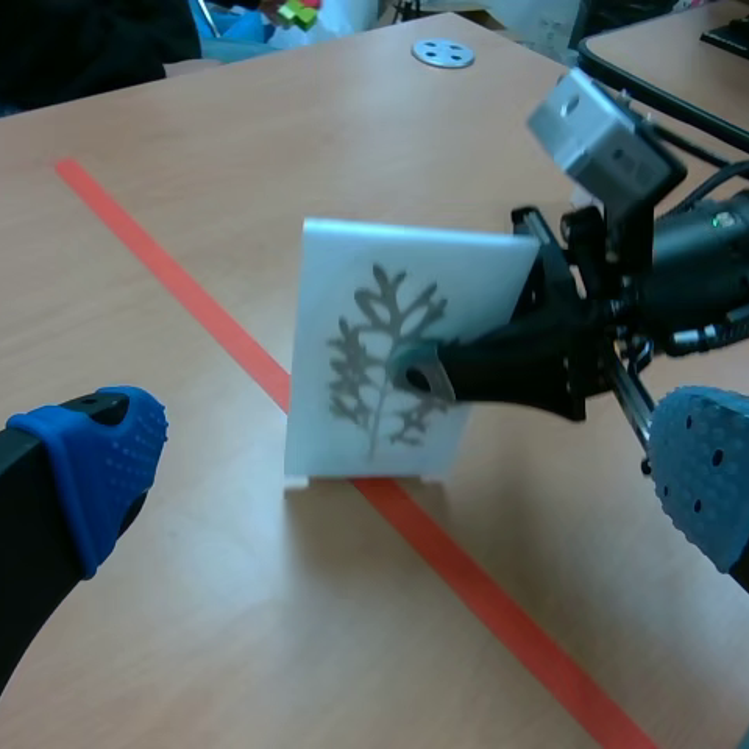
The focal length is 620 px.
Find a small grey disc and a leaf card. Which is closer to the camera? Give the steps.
Small grey disc: pixel (442, 53), depth ≈ 67.2 cm
Leaf card: pixel (383, 289), depth ≈ 24.5 cm
Compare the depths: 24.5 < 67.2
Closer to the camera: leaf card
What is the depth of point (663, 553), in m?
0.320
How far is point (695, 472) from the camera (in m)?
0.100
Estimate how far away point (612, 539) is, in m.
0.322
